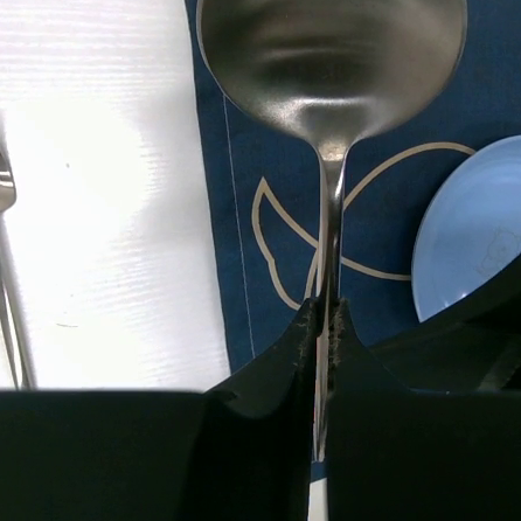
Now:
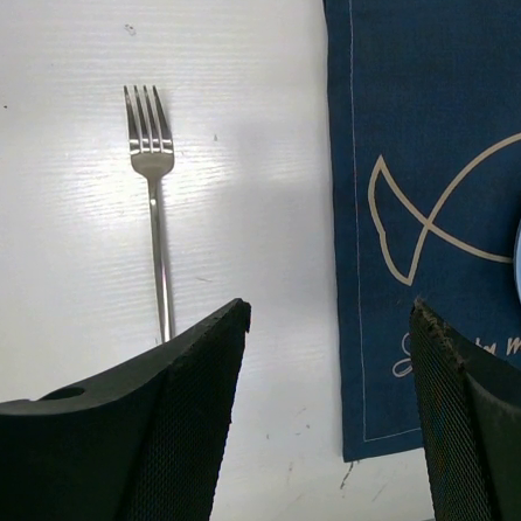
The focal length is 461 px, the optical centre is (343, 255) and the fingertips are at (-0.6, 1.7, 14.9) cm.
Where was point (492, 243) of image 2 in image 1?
[388, 263]
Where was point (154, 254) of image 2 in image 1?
out of view
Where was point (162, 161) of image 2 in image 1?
[1, 196]
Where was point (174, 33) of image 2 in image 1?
out of view
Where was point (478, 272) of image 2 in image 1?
[377, 292]
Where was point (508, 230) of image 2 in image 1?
[404, 249]
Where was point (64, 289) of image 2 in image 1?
out of view
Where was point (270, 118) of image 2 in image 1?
[132, 137]
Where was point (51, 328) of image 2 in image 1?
out of view
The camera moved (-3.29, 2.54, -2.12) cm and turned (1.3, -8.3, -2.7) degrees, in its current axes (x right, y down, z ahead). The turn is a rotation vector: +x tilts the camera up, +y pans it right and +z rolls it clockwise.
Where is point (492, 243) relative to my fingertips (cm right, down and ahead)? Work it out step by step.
In image 1: (388, 263)
Lens distortion: small
Corrected for the turn = (388, 263) rotated by (-1.3, 8.3, 2.7) degrees = (456, 278)
Disparity in x = 456 - 492 = -36 px
Pixels from centre = 456 - 343 = 113 px
Depth = (focal length * move right - pixels from centre * move ahead) / disparity = (461 * (-3.29) - 113 * (-2.12)) / (-36) = (-1516.69 - (-239.56)) / (-36) = -1277.13 / (-36) = 35.5 cm
Right of the camera = (x - centre x) * depth / focal length = (492 - 343) * 35.5 / 461 = 11.5 cm
Down from the camera = (y - centre y) * depth / focal length = (243 - 255) * 35.5 / 461 = -0.9 cm
From the fingertips = (right, down, depth) - fingertips = (11.5, -0.9, 35.5) - (-0.6, 1.7, 14.9) = (12.1, -2.6, 20.6) cm
Between the fingers? no
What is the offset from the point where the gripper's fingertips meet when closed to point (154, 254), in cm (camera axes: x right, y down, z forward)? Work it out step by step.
In image 1: out of view, so can't triangulate
Depth: about 31.2 cm
Right of the camera = (x - centre x) * depth / focal length = (154 - 343) * 31.2 / 461 = -12.8 cm
Down from the camera = (y - centre y) * depth / focal length = (254 - 255) * 31.2 / 461 = -0.1 cm
From the fingertips = (right, down, depth) - fingertips = (-12.8, -0.1, 31.2) - (-0.6, 1.7, 14.9) = (-12.2, -1.8, 16.3) cm
Between the fingers? no
